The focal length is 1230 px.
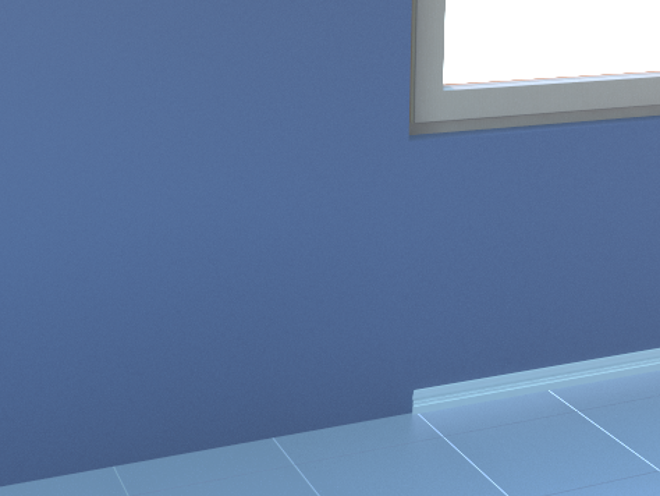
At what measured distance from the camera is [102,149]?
8.79ft

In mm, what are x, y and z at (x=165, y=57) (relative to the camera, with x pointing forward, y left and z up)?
(2674, 355, 411)

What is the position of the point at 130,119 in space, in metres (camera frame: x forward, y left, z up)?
(2.68, 0.43, 0.28)

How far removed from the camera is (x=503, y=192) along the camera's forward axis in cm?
309

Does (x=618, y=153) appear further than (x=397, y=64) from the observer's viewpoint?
Yes

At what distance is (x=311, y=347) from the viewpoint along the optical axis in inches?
119

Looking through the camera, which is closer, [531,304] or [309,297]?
[309,297]

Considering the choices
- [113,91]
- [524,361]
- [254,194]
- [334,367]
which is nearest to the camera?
[113,91]

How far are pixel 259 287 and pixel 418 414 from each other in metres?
0.57

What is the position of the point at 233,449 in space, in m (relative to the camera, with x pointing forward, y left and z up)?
(2.98, 0.23, -0.48)

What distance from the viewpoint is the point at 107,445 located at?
2.88 meters

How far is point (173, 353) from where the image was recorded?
9.44 ft

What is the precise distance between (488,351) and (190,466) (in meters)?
0.83

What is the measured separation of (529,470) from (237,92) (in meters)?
1.10

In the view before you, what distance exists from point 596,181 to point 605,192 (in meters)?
0.04

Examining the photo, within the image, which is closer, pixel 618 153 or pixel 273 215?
pixel 273 215

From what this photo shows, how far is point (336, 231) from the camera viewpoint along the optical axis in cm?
294

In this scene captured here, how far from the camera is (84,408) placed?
283cm

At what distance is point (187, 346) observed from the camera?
9.46 feet

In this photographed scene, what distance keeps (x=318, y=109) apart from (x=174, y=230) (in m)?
0.43

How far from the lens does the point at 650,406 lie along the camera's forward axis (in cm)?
321

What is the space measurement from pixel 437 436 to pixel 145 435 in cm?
71

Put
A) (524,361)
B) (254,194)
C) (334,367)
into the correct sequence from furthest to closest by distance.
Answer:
1. (524,361)
2. (334,367)
3. (254,194)
